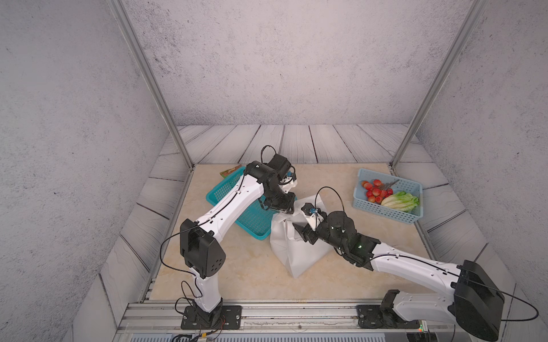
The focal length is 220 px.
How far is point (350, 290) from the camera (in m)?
0.810
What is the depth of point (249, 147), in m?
1.191
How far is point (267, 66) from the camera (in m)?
0.876
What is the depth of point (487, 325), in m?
0.400
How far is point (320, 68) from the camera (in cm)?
87.9
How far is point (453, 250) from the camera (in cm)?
86.0
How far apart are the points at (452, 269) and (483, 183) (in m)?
0.460
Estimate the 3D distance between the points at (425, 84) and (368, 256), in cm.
81.5
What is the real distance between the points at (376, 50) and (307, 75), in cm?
27.0
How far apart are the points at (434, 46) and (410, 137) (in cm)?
41.3
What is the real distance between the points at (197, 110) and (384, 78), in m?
0.848
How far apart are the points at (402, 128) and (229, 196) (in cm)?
98.3
